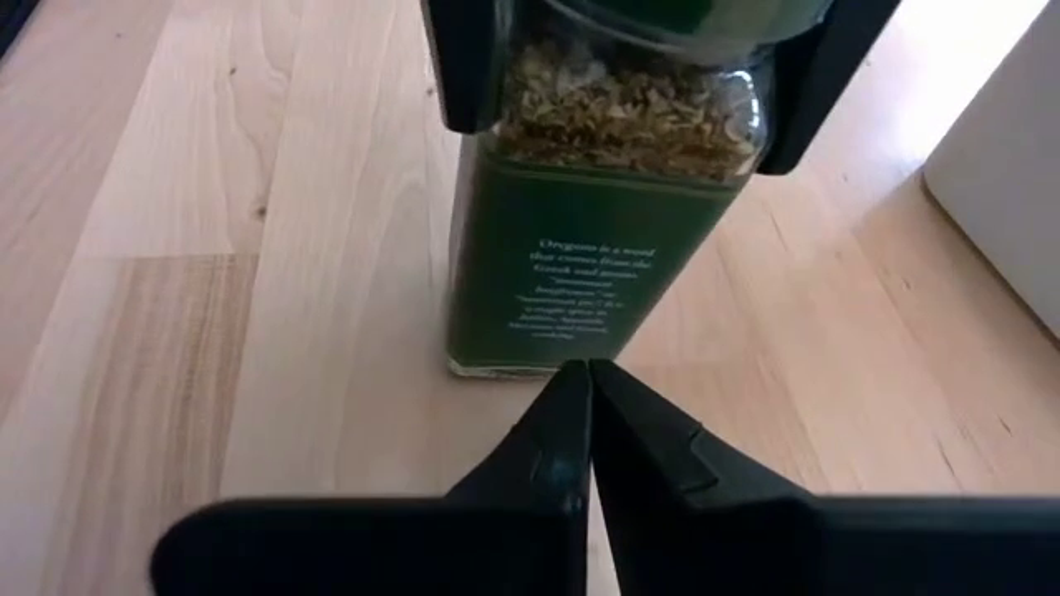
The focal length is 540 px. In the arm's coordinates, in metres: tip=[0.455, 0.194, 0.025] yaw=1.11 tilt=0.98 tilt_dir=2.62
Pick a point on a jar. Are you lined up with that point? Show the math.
Jar: at (547, 358)
Going straight down, the gripper lands at: (559, 443)
Error right in the picture ≈ -0.006 m
Error up in the picture ≈ 0.010 m
Picture right, in the arm's axes = (cos(yaw), sin(yaw)) = (cos(1.11), sin(1.11)) = (0.445, 0.896)
Picture up, in the arm's axes = (-sin(yaw), cos(yaw)) = (-0.896, 0.445)
Move = error right · picture right + error up · picture up = -0.006 · (0.445, 0.896) + 0.010 · (-0.896, 0.445) = (-0.012, -0.001) m
Target = tip + move = (0.455, 0.194) + (-0.012, -0.001) = (0.443, 0.193) m
Distance to move = √((-0.012)² + (-0.001)²) = 0.012 m
Lined up (within 0.02 m)? 0.012 < 0.02, so yes
